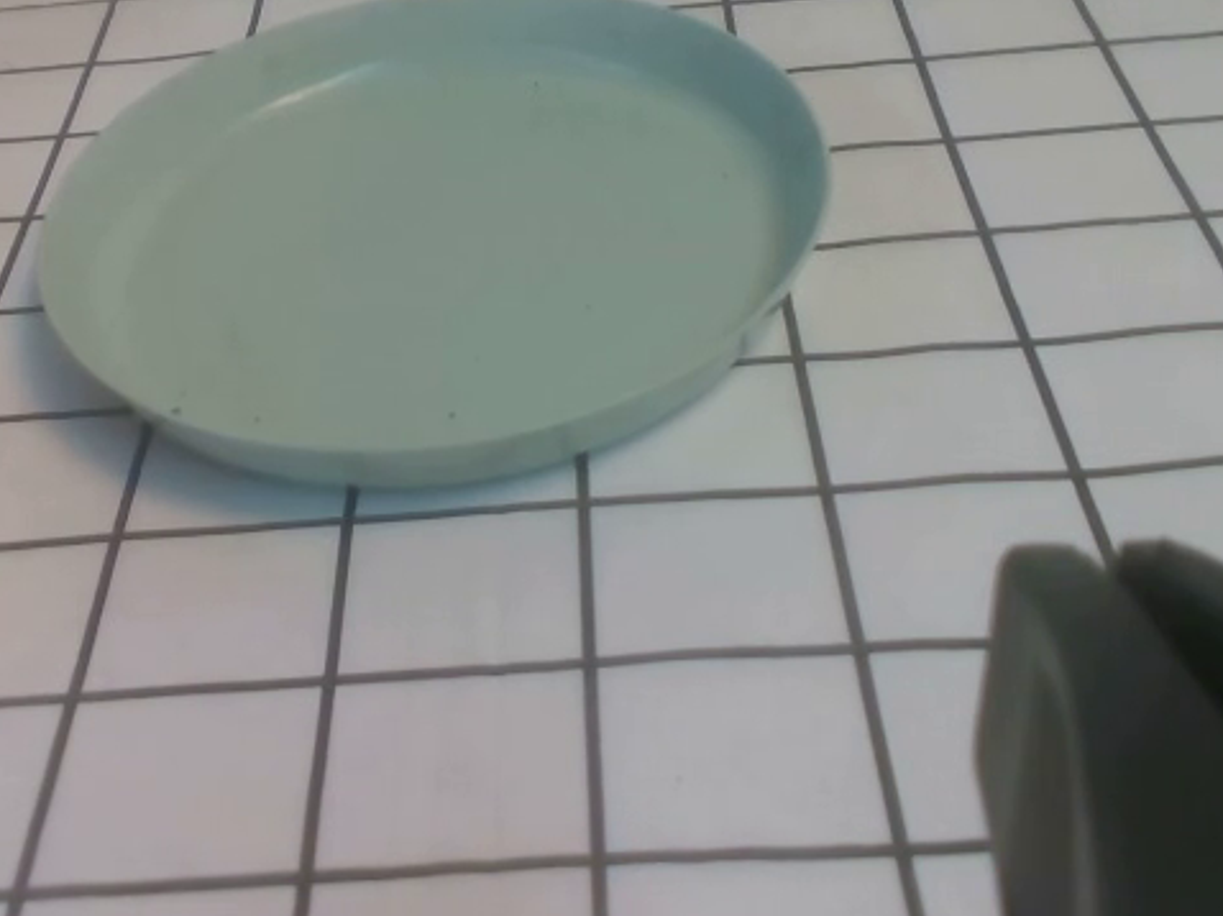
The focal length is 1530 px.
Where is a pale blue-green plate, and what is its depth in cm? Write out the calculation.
Location: (449, 236)
Opposite edges: (46, 310), (826, 168)
Size in pixels = sqrt((826 - 46)^2 + (310 - 168)^2) = 793 px
Real size ≈ 18.3 cm
Depth = focal length * real size / size in pixels = 1530 * 18.3 / 793 = 35.3 cm
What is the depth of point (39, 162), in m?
0.433
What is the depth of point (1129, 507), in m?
0.300
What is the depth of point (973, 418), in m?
0.322
